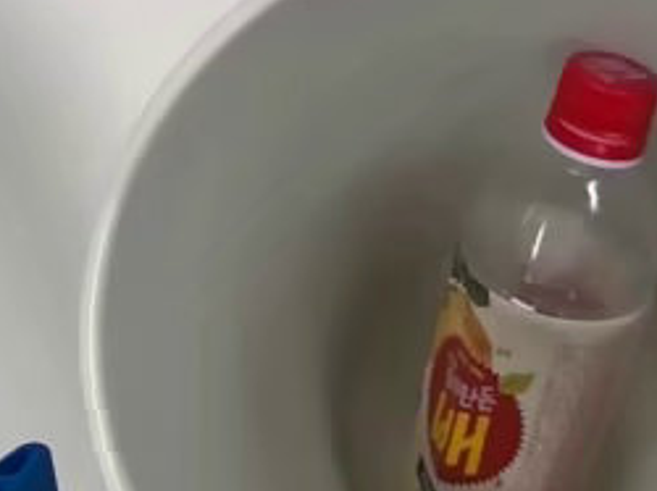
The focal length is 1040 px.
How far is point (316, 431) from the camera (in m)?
0.388
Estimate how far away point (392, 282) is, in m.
0.430
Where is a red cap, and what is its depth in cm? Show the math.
Location: (600, 108)
Edges: (586, 159), (622, 55)
Apparent size = sqrt((622 - 586)^2 + (159 - 55)^2) = 110 px
Real size: about 3.5 cm
Distance = focal length * real size / apparent size = 1040 * 3.5 / 110 = 33.1 cm
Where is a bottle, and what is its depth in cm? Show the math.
Location: (542, 311)
Edges: (447, 290), (631, 353)
Apparent size = sqrt((631 - 447)^2 + (353 - 290)^2) = 194 px
Real size: about 6.3 cm
Distance = focal length * real size / apparent size = 1040 * 6.3 / 194 = 33.8 cm
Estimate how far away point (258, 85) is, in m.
0.293
